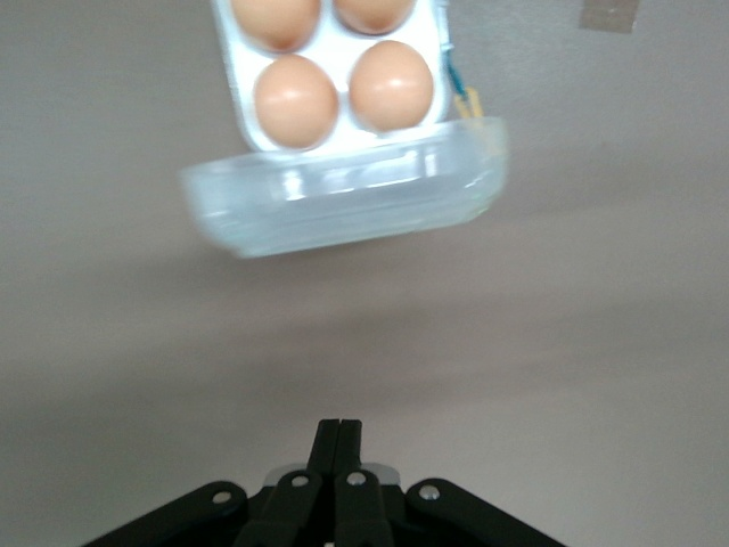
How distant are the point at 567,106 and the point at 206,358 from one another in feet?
0.863

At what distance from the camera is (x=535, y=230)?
26.1 centimetres

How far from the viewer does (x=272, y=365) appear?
286mm

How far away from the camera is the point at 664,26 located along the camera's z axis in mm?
231

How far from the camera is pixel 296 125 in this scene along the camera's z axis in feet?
0.685

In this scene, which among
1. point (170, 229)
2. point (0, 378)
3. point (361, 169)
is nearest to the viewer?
point (361, 169)

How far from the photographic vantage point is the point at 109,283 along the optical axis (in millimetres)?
270

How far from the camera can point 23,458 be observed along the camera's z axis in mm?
306

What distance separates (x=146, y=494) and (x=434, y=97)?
1.064 feet

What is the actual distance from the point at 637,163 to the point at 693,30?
70mm

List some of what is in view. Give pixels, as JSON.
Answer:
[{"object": "open lid", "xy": [341, 205]}]

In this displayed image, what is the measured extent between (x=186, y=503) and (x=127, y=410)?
0.735 ft

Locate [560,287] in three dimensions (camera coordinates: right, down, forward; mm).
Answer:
(119, 6, 271)

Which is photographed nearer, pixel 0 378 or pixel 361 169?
pixel 361 169

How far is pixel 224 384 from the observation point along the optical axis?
29.0cm

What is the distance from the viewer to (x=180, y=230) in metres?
0.261

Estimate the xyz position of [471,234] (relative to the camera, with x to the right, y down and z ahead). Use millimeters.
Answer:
(61, -26, 262)

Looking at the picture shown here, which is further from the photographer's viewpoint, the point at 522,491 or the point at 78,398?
the point at 522,491
